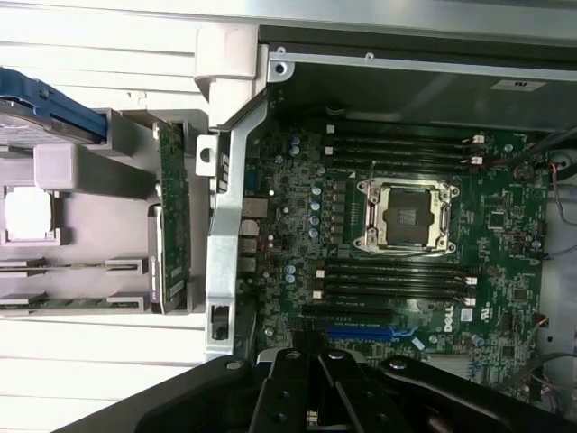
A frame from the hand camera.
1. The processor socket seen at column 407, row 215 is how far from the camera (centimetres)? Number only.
34.9
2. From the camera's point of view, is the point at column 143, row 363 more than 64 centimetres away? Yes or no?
No.
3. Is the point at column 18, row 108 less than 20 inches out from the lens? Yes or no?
Yes.
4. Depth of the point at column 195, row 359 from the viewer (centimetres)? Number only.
36.4
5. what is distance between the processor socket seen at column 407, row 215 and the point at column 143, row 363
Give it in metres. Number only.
0.307
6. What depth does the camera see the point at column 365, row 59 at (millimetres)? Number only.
199
